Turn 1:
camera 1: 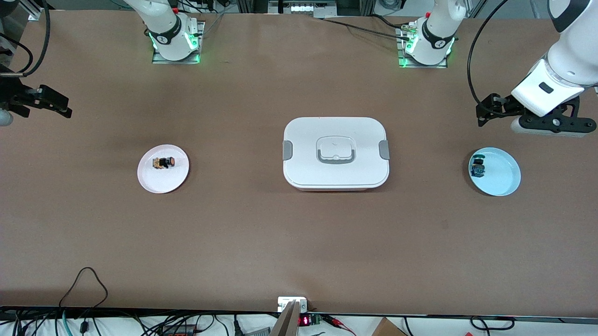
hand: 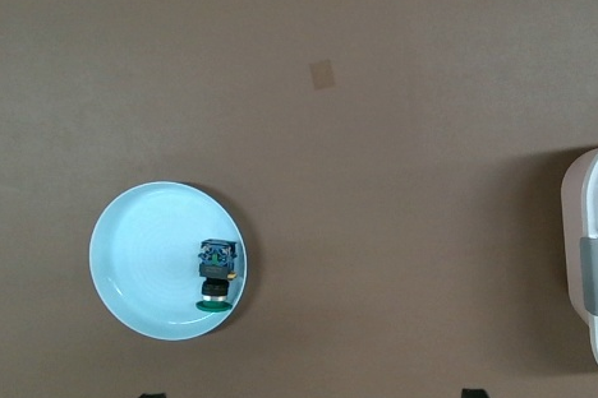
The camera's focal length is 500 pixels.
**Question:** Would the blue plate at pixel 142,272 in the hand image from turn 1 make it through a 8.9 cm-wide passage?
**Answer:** No

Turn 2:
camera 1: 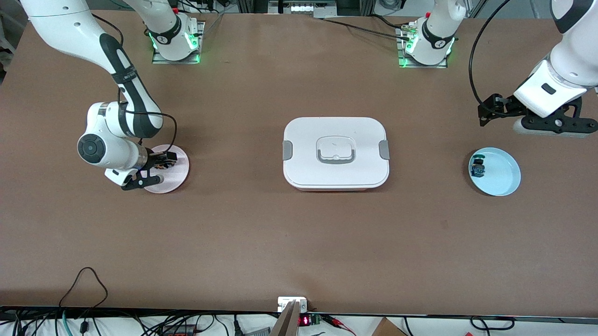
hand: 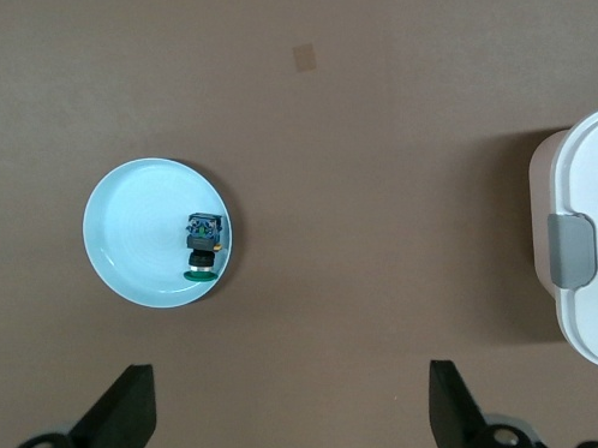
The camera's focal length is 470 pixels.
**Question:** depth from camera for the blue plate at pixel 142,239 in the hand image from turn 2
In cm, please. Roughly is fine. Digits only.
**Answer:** 58

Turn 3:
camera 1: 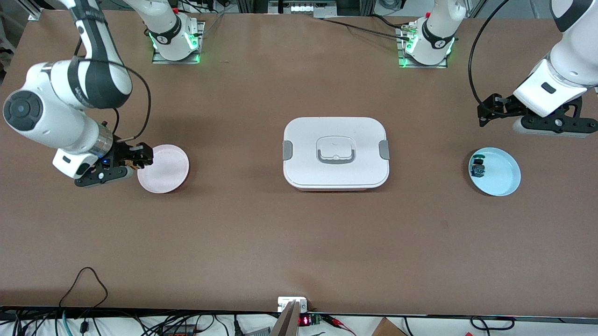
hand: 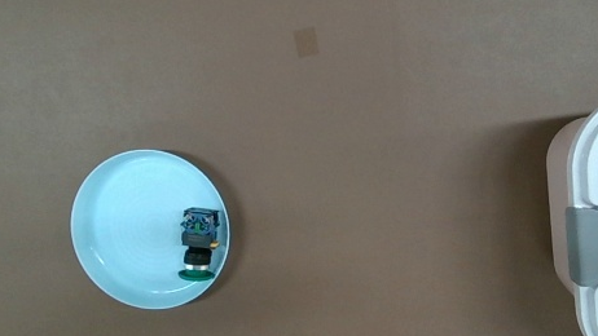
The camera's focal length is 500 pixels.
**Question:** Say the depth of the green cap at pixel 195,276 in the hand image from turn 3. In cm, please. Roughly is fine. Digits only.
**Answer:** 55

